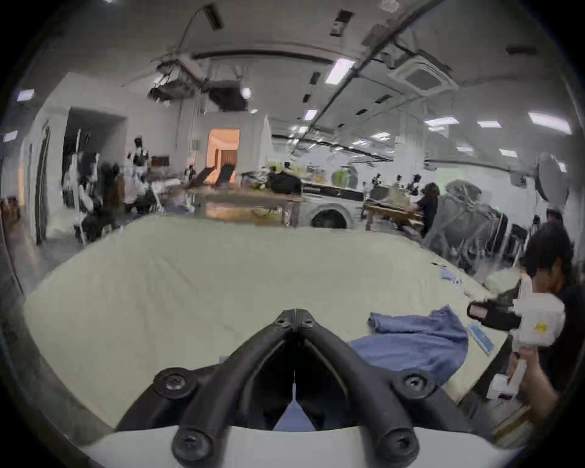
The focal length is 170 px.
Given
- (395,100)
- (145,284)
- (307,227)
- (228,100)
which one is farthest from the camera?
(395,100)

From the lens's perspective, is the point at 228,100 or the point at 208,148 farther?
the point at 208,148

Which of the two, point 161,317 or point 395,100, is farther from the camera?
point 395,100

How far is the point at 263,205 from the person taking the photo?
1287 millimetres

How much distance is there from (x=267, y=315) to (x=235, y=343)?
106 millimetres

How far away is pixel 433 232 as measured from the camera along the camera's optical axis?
1.07m

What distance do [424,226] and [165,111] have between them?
6806 millimetres

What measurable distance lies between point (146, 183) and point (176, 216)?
110.83 inches

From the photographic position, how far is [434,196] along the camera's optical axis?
4.369 feet

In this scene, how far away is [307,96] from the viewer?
6.34 m

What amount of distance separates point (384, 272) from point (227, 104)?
624.1cm

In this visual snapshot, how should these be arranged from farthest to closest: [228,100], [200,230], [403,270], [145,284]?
[228,100], [200,230], [403,270], [145,284]

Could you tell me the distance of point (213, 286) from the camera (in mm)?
431

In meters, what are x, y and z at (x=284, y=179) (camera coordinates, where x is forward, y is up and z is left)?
(1.322, 0.436, 0.064)

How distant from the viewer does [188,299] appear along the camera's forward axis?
1.196ft

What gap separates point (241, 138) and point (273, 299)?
6.27 meters

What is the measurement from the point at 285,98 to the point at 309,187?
7722mm

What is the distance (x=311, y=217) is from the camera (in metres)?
1.49

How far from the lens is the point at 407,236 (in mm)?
1310

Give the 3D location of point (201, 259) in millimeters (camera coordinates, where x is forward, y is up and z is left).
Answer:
(549, -88, 320)

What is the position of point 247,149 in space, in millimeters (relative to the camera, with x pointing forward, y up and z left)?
(5486, 2998, 1597)

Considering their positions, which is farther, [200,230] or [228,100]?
[228,100]

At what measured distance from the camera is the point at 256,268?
564 mm
